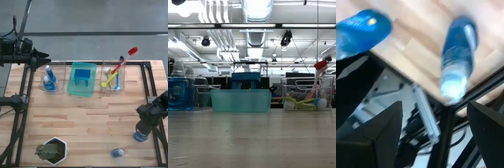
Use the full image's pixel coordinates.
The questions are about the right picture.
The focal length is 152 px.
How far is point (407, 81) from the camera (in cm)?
38.7
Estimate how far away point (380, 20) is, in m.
0.277
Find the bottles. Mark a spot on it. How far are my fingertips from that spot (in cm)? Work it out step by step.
Where the fingertips would meet: at (438, 108), depth ≈ 10.9 cm
Bottles: at (455, 70), depth ≈ 15.4 cm
Ahead = object depth - fingertip depth = 15.4 - 10.9 = 4.5 cm
Right of the fingertips ≈ 2.1 cm
Down from the fingertips ≈ -3.1 cm
Straight-line distance = √(ahead² + right² + down²) = √(4.5² + 2.1² + (-3.1)²) = 5.9 cm
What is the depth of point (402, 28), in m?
0.304
